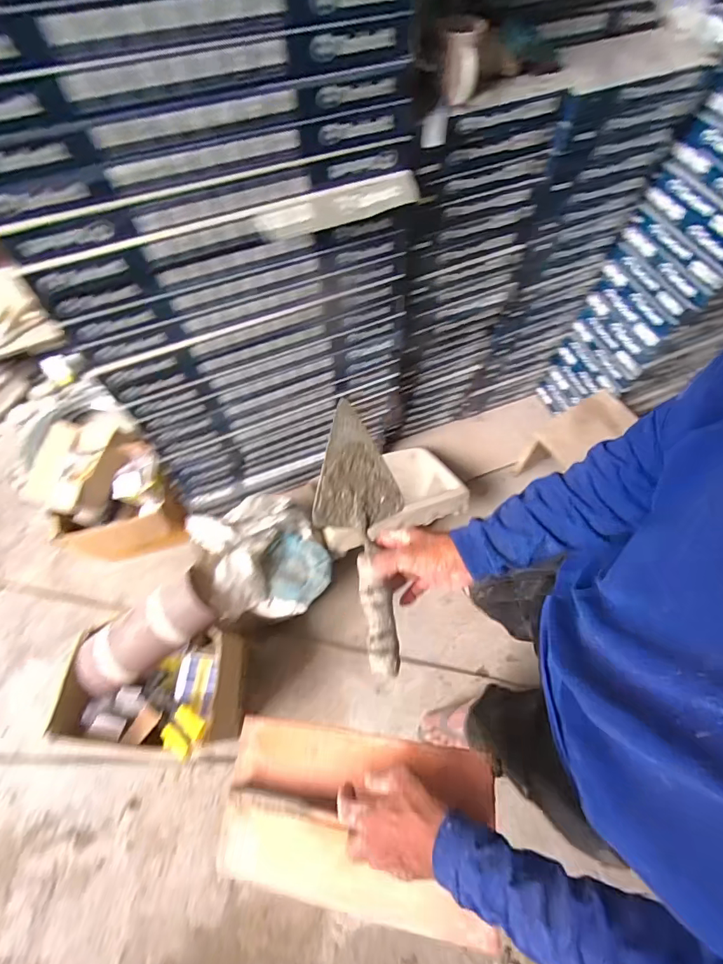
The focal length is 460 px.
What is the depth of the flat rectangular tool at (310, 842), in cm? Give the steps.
Edge pixels: (218, 873), (501, 936)
Physical size across the line of sight ≈ 33.1 cm
Apparent size = sqrt((501 - 218)^2 + (936 - 873)^2) = 290 px
Depth = focal length * physical size / apparent size = 460 * 33.1 / 290 = 52.5 cm
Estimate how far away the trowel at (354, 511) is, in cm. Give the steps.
Edge pixels: (340, 399), (391, 678)
Physical size across the line of sight ≈ 34.7 cm
Apparent size = sqrt((391 - 340)^2 + (678 - 399)^2) = 284 px
Depth = focal length * physical size / apparent size = 460 * 34.7 / 284 = 56.2 cm
